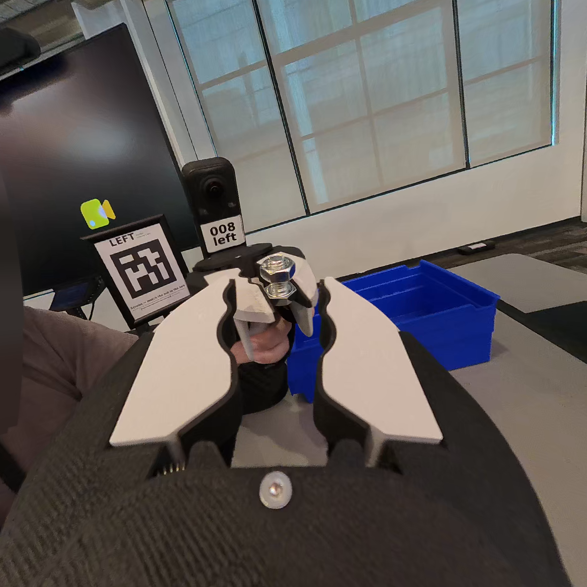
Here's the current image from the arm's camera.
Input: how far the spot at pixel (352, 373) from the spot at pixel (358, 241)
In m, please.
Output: 2.96 meters
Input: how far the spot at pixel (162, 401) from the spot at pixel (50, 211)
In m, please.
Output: 1.86 meters
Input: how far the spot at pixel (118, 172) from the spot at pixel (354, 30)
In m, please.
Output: 2.38 meters
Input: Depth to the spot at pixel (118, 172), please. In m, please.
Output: 1.33 meters
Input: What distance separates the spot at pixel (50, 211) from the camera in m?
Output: 1.39 meters
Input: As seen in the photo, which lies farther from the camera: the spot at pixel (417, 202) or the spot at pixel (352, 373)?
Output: the spot at pixel (417, 202)
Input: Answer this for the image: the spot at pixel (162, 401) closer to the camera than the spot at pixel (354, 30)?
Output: yes
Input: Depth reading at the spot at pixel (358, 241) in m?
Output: 2.92 meters
